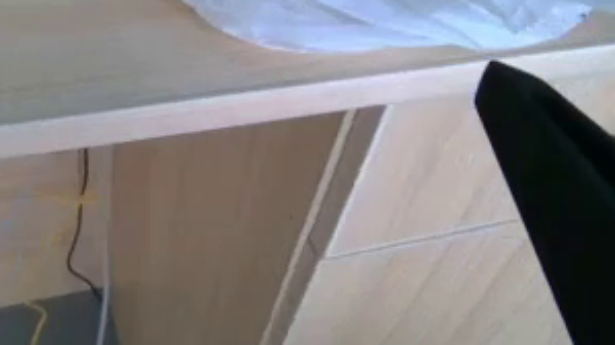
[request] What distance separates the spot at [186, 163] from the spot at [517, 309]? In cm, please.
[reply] 30.5
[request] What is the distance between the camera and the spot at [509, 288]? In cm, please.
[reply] 57.6
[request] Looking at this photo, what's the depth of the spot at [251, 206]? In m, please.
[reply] 0.478
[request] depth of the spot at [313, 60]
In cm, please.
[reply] 29.9
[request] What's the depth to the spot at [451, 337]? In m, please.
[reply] 0.615
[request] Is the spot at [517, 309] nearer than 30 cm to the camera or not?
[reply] Nope.
